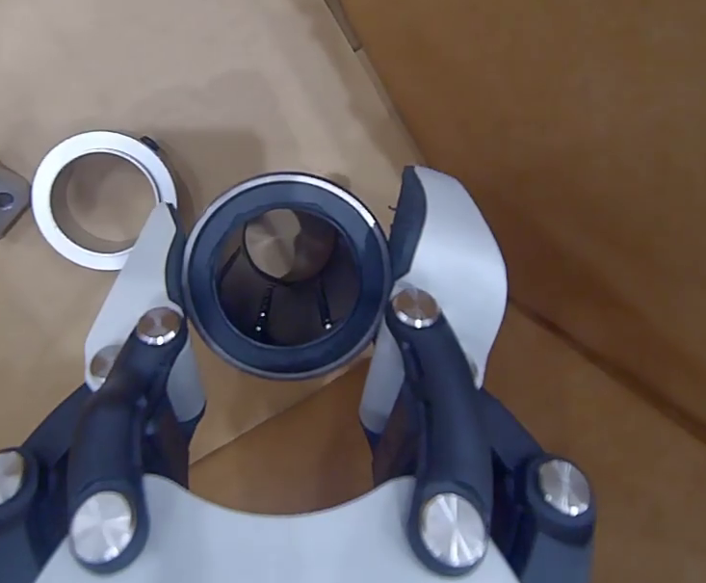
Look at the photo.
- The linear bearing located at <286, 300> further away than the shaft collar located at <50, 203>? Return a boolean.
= False
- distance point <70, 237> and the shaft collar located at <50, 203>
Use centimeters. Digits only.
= 1.4
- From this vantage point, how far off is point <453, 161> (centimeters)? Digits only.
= 16.1
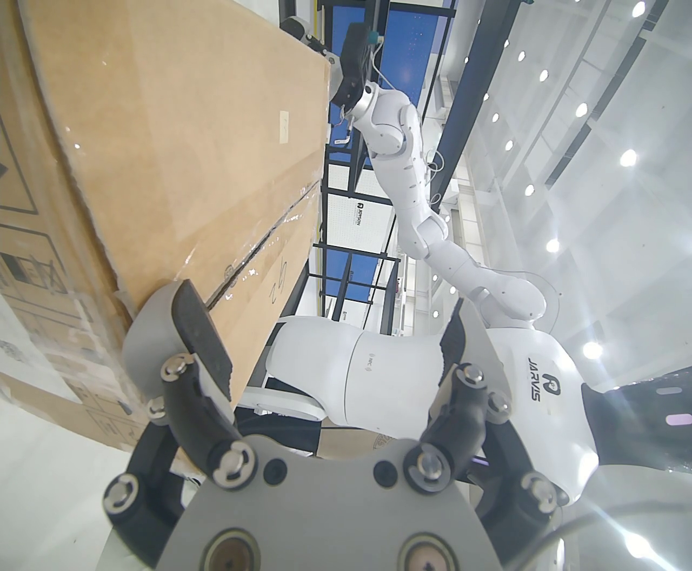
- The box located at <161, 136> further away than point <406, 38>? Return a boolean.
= False
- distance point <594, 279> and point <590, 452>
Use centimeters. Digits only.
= 462.0
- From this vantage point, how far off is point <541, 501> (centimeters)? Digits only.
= 5.6
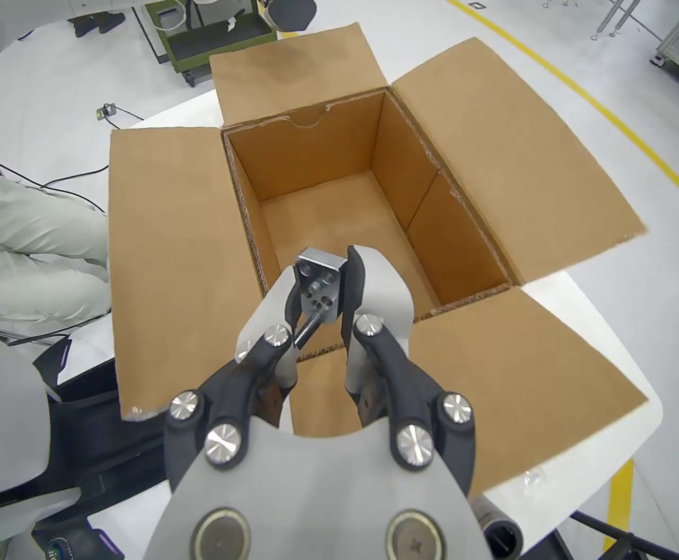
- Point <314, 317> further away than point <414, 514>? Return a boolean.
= True
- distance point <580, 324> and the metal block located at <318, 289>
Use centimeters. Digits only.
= 48.5
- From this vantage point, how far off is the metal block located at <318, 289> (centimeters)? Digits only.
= 12.3
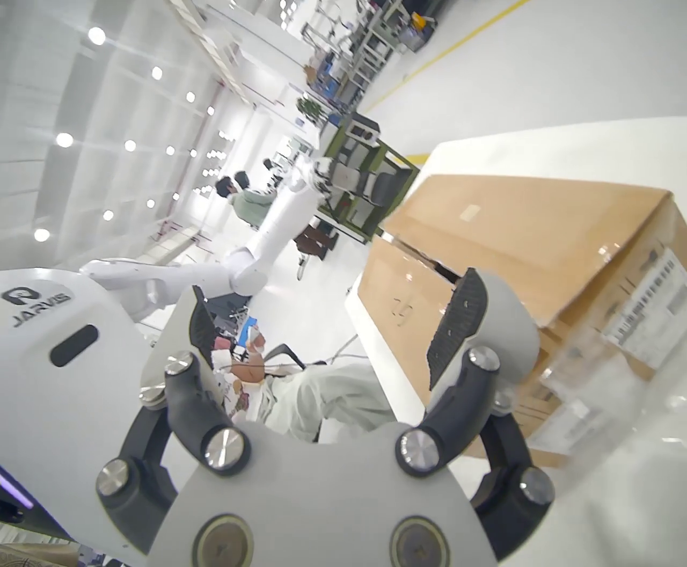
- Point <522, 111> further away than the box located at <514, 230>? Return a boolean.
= True
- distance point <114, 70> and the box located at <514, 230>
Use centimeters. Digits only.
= 573.8
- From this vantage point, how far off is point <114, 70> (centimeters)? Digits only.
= 358.8
